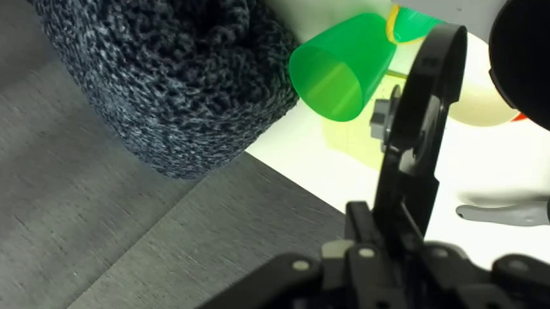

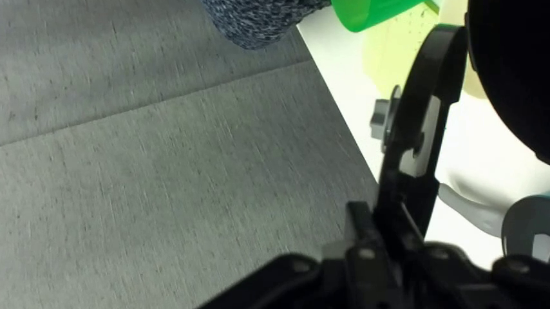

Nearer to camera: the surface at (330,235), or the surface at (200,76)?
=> surface at (330,235)
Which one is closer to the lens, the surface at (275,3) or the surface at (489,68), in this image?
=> surface at (489,68)
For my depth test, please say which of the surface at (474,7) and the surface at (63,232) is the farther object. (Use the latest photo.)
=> surface at (63,232)
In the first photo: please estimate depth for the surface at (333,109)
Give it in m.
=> 0.441
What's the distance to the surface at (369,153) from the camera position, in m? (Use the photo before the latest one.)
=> 0.551
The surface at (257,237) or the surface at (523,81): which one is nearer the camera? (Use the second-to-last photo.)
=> surface at (523,81)
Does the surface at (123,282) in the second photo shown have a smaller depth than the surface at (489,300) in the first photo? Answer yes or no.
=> no
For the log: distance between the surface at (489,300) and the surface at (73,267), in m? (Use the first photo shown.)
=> 0.992
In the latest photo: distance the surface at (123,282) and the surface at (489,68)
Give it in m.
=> 0.756
